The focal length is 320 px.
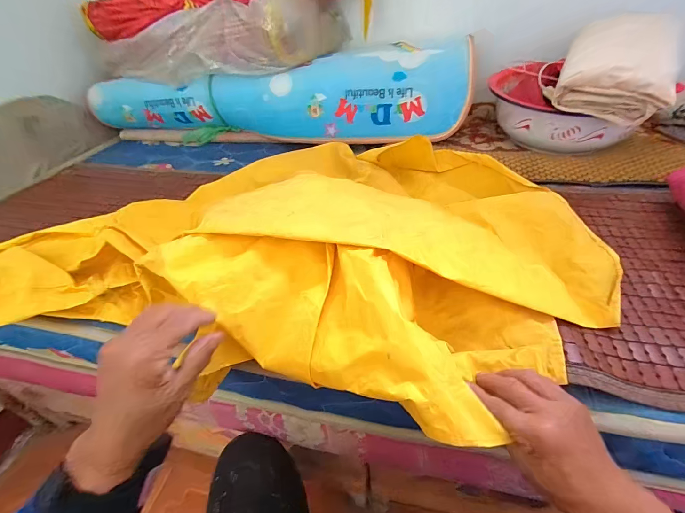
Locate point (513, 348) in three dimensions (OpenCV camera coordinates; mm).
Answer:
(202, 109, 380)

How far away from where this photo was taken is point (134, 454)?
0.245 metres

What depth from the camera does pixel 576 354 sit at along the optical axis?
37.0cm

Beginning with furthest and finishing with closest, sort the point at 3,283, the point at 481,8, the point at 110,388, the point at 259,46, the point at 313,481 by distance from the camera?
the point at 481,8 → the point at 259,46 → the point at 313,481 → the point at 3,283 → the point at 110,388

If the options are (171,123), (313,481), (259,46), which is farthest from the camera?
(171,123)

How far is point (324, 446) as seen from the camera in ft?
1.691

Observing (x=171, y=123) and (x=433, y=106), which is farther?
(x=171, y=123)

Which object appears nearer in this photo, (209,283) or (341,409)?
(209,283)

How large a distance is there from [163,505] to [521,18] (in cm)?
184.3

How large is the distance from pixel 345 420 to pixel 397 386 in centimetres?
24.1

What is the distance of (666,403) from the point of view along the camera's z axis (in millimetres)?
338

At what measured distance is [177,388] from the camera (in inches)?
9.94

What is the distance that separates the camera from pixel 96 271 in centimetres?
48.7

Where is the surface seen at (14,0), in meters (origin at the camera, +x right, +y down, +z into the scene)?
(-0.762, -0.596, 0.748)

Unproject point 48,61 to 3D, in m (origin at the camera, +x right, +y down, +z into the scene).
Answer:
(-0.772, -0.512, 0.846)

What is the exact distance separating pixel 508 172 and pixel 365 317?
47.7 centimetres

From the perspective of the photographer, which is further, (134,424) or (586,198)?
(586,198)

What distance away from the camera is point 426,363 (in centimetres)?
28.6

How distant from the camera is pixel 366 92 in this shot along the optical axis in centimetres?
83.7

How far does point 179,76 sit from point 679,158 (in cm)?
122.1

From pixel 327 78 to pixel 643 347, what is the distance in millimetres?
834

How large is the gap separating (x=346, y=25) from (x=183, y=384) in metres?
1.062

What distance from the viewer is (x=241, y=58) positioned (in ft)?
2.750
